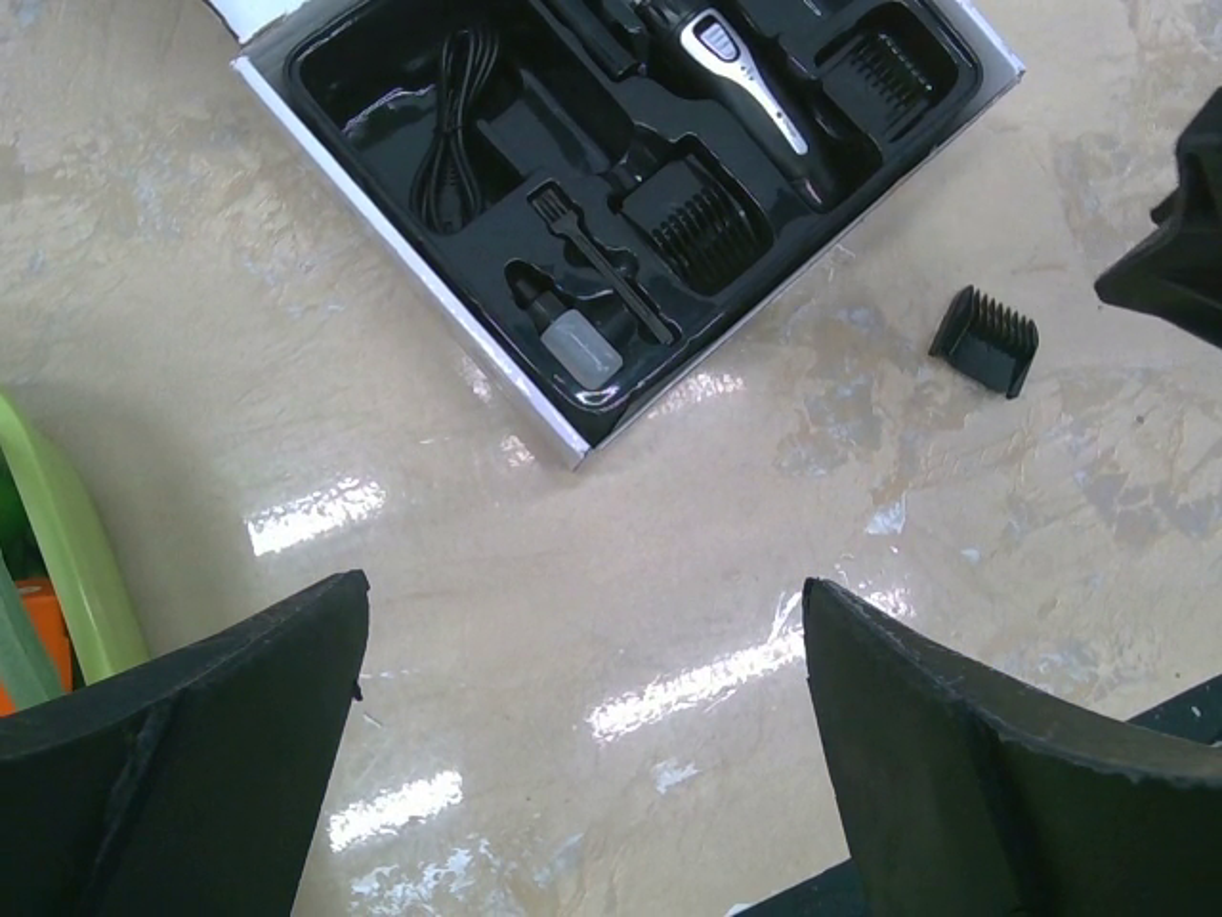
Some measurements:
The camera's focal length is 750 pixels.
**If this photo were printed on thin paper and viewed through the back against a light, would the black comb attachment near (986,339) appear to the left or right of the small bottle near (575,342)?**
left

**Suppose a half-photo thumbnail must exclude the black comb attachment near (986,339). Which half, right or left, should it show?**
left

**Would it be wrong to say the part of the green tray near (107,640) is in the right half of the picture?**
yes

